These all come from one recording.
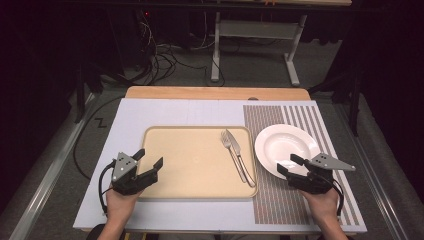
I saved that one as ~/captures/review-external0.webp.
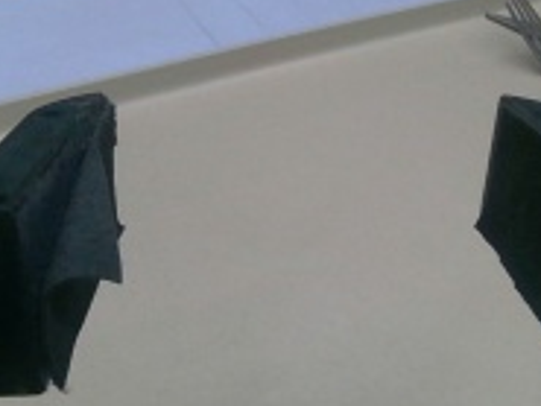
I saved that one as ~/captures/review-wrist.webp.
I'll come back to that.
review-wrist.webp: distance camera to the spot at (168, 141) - 26.6 centimetres
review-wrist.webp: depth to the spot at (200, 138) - 26.8 centimetres
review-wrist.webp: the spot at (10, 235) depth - 7.3 centimetres
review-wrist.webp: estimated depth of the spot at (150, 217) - 23.5 centimetres
